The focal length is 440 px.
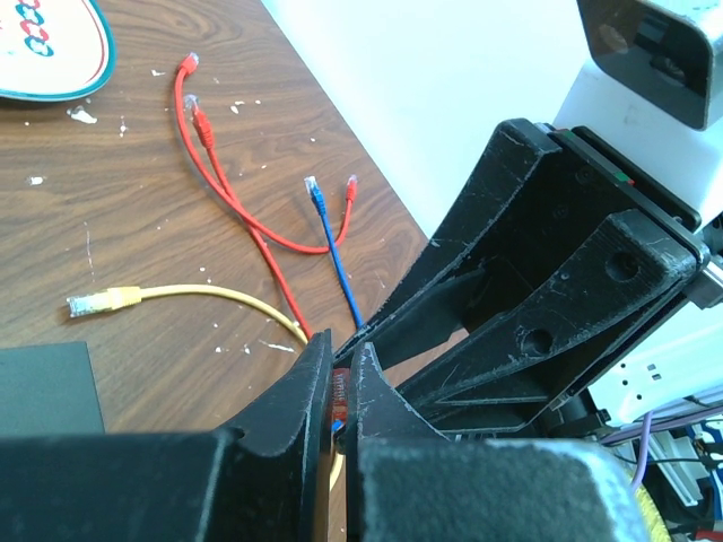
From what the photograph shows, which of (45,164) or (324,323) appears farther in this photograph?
(324,323)

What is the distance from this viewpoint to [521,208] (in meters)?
0.150

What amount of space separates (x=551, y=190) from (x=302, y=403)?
0.353ft

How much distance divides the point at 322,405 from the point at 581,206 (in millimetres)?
101

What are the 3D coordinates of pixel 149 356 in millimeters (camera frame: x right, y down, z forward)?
(-140, 52, 280)

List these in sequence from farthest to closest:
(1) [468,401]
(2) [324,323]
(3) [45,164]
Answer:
(2) [324,323], (3) [45,164], (1) [468,401]

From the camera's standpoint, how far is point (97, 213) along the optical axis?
299 millimetres

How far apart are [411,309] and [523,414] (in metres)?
0.064

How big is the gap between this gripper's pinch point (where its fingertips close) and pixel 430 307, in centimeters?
3.7

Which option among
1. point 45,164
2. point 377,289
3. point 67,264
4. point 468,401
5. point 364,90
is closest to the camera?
point 468,401

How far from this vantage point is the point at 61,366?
0.216m

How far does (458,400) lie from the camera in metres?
0.151

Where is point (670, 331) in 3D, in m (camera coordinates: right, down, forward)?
(0.301, 0.057, 0.434)

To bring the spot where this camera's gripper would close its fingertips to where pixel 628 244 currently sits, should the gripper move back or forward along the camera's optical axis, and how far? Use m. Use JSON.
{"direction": "back", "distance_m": 0.035}

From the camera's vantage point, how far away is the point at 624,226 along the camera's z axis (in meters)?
0.115

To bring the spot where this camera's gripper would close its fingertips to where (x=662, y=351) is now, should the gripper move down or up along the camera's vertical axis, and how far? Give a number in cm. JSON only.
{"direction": "down", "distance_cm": 5.3}

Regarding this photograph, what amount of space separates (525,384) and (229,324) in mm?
244

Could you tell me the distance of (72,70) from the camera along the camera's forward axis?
32.6cm

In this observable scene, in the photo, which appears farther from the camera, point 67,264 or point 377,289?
point 377,289

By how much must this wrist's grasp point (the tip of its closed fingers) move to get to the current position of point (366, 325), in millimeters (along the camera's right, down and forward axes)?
(7, -5, 16)

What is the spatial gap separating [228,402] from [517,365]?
0.764 ft

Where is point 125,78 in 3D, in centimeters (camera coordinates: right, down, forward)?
(-21.4, -17.3, 38.3)

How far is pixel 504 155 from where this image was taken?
5.64 inches

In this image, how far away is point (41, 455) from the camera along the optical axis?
0.032 metres

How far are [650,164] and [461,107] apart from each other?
63.7cm

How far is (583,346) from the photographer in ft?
0.466

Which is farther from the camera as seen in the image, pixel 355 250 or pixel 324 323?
pixel 355 250
